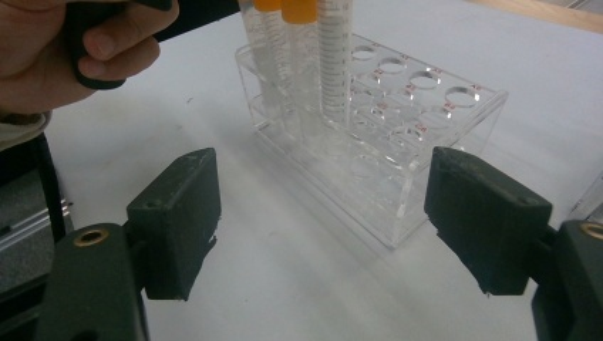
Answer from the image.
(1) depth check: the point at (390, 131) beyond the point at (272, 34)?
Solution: No.
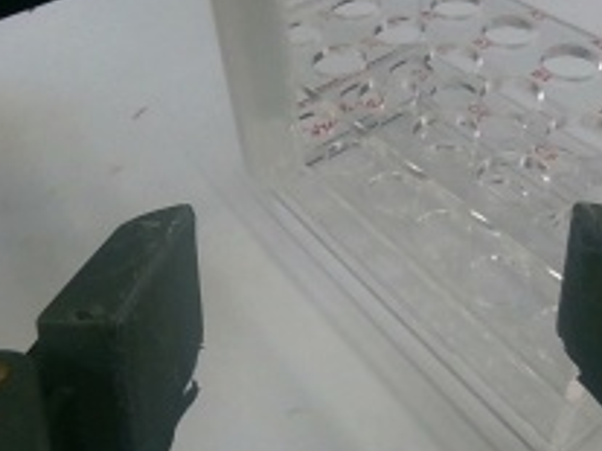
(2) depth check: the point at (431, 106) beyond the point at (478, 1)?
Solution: No.
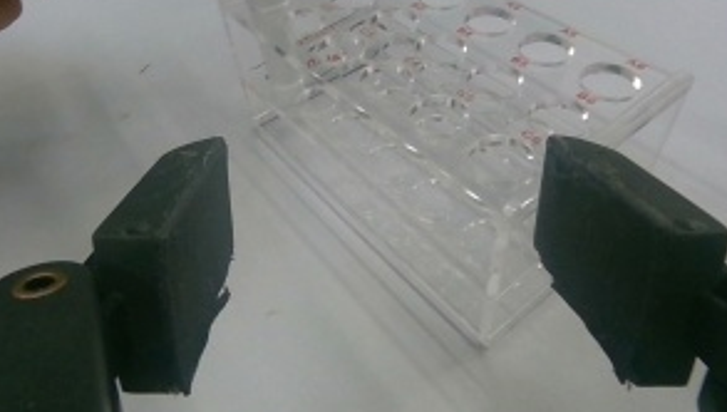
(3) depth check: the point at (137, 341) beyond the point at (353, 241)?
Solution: No.
